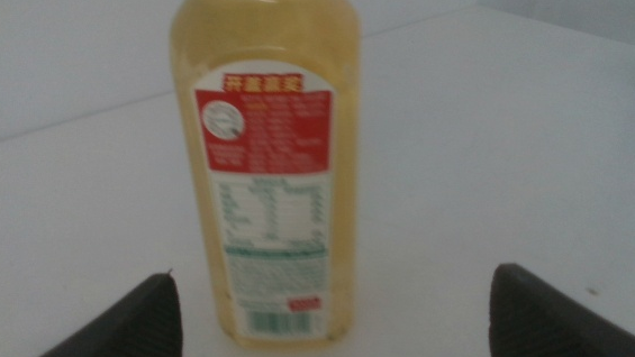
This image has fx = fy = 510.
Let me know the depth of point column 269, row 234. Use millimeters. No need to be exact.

179

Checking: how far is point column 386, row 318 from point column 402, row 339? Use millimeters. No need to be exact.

13

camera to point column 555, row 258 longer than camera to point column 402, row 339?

yes

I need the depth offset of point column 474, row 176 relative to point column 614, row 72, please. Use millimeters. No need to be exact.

-136

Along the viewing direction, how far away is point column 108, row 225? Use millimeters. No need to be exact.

288

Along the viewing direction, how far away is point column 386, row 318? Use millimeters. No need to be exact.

233

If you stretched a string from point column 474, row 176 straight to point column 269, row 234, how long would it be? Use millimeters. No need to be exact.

188

